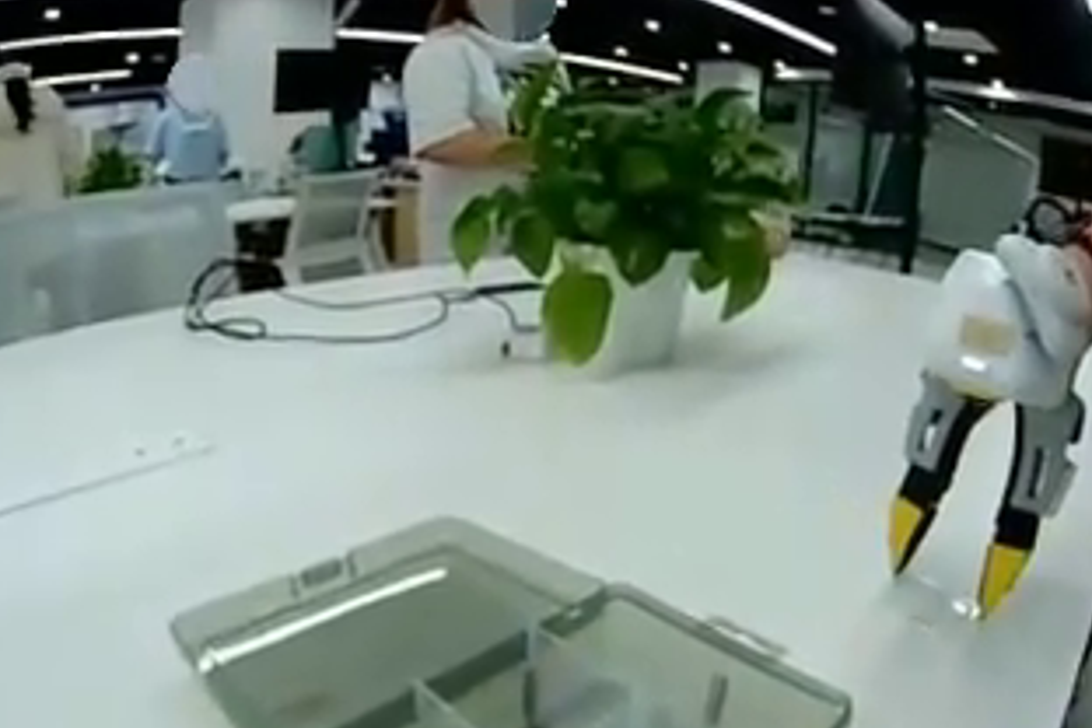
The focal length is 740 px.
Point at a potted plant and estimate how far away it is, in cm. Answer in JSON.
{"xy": [642, 201], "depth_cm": 67.9}
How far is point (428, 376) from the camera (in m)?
0.719
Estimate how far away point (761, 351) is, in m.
0.877
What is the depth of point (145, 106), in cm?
484.2
